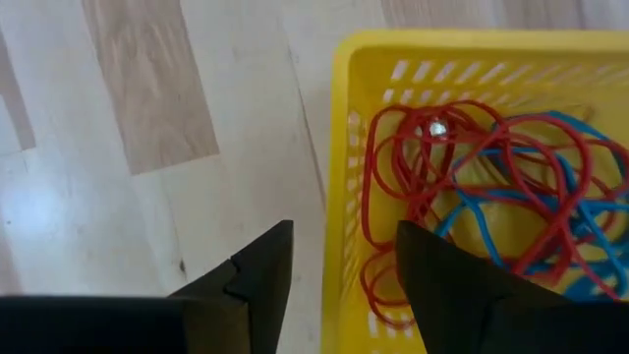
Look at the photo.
the yellow bin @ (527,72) side relative to gripper (left/right) - right
Up/down (gripper camera) from the gripper's centerline to the yellow bin - up
